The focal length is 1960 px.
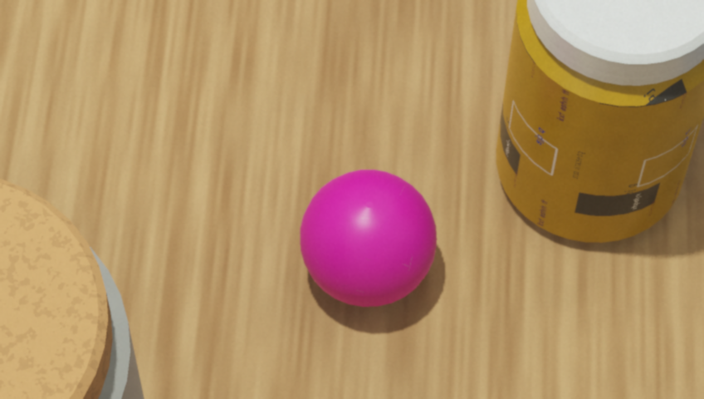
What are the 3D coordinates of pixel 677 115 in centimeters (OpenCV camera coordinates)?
(9.5, -2.4, 57.0)

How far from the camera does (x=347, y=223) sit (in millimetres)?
592

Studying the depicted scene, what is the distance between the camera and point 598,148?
0.579 metres

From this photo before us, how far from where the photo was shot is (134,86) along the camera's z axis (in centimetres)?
66.4

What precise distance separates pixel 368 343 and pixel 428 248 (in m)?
0.039

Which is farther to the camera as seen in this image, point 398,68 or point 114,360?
point 398,68

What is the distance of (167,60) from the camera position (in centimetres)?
66.9

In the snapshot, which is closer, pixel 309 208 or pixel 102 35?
pixel 309 208

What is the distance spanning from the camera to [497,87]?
665mm

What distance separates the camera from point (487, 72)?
668 mm

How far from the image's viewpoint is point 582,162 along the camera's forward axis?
1.928 feet

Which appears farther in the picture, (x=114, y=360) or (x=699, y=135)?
(x=699, y=135)

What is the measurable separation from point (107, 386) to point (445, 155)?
0.709 ft

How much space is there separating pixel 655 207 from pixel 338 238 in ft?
0.342

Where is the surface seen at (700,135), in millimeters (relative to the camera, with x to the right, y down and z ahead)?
(116, -22, 656)

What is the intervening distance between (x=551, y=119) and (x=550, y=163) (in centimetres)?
2.3

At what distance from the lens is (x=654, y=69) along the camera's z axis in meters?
0.546
